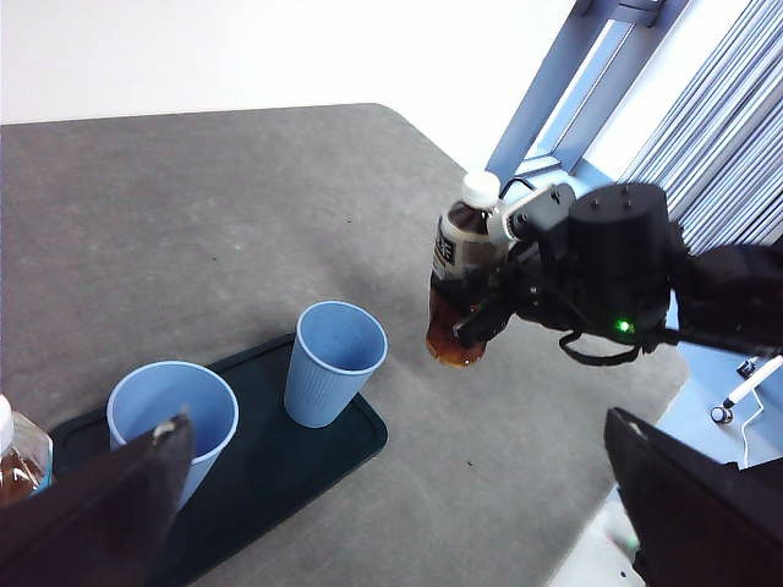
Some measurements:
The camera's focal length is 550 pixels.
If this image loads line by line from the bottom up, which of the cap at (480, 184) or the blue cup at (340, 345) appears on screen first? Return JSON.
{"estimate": "the blue cup"}
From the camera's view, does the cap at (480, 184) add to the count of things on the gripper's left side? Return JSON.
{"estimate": "no"}
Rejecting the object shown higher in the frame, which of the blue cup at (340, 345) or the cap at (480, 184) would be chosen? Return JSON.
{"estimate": "the blue cup"}
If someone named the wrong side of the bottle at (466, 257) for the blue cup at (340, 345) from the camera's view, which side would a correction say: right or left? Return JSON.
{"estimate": "left"}
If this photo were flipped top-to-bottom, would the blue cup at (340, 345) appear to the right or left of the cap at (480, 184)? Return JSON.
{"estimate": "left"}
